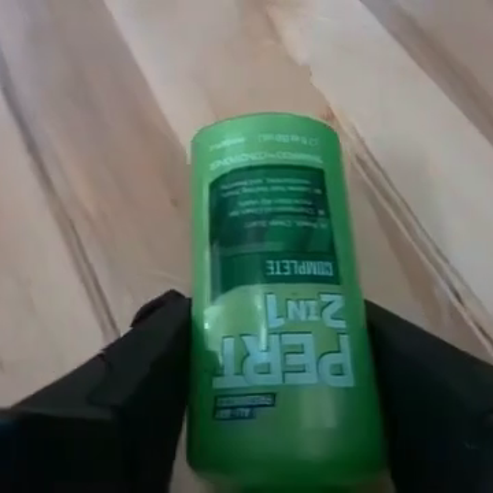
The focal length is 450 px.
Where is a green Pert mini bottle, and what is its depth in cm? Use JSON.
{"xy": [282, 412], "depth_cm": 7.5}
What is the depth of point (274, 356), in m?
0.078
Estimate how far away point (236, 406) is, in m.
0.077
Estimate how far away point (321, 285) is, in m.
0.084
